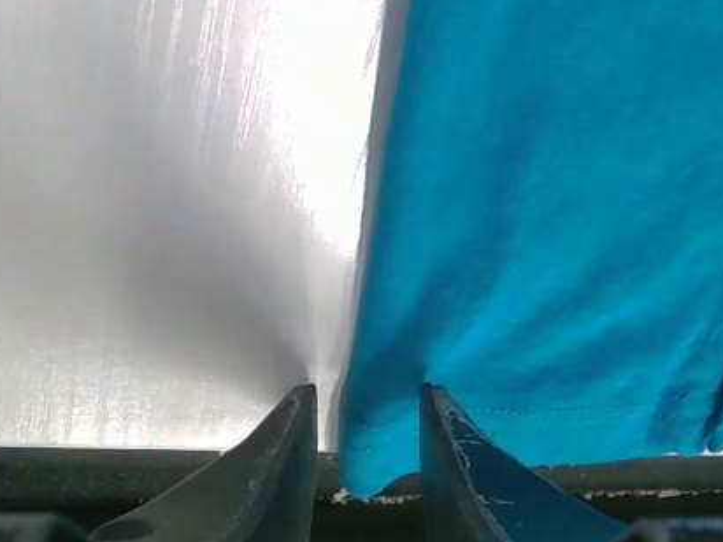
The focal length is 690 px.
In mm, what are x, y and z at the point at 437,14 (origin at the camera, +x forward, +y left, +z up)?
(135, -15, 49)

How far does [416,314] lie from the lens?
0.532ft

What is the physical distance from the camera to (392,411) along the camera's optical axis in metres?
0.17

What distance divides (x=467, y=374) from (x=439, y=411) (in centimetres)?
4.7

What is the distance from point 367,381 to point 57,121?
8.7cm

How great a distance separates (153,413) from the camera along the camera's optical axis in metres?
0.15

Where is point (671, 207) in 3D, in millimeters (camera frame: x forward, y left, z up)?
(178, -81, 16)

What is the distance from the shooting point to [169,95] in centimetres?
12.1

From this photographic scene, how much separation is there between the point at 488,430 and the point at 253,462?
9.9cm

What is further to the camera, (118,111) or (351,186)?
(351,186)

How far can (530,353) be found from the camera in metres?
0.18

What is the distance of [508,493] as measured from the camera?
0.09m

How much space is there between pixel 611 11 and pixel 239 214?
0.09m

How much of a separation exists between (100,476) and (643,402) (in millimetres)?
153

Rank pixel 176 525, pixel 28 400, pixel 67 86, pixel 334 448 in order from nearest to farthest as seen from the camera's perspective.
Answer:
pixel 176 525 → pixel 67 86 → pixel 28 400 → pixel 334 448

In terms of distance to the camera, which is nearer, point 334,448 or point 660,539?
point 660,539

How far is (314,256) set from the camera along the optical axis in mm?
146

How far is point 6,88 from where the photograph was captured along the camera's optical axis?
0.370 feet

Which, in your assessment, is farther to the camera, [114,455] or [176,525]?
[114,455]

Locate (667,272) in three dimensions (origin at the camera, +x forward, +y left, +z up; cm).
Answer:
(18.7, -8.4, -0.1)

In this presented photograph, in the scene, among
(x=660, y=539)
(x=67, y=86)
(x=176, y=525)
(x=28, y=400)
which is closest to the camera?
(x=660, y=539)

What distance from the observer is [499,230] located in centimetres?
16.2

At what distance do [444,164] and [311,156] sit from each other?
0.103 feet
